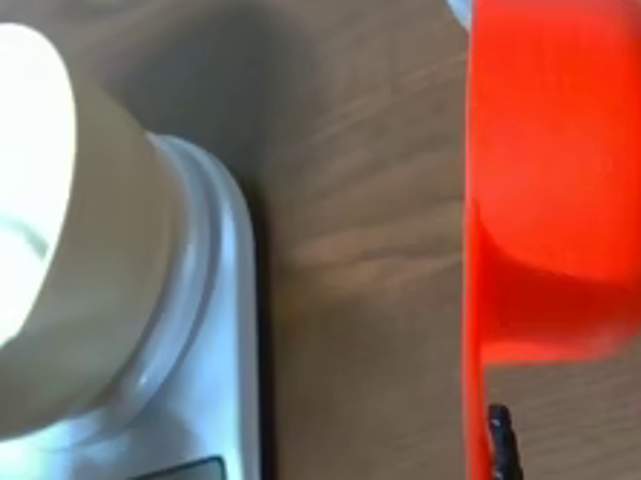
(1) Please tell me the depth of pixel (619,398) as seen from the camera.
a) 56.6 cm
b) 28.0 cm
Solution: b
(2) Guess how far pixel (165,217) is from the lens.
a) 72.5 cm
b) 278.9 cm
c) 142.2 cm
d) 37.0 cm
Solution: d
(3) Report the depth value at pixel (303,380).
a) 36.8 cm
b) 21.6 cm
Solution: a
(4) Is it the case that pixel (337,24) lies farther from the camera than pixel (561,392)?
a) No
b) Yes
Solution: b
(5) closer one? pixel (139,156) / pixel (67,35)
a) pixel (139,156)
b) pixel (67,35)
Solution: a
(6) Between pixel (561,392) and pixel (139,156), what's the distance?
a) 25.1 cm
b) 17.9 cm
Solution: b
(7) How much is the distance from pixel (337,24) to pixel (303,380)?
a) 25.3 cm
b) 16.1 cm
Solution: b
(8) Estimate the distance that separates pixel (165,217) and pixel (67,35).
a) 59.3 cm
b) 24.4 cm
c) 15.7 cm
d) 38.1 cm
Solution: b
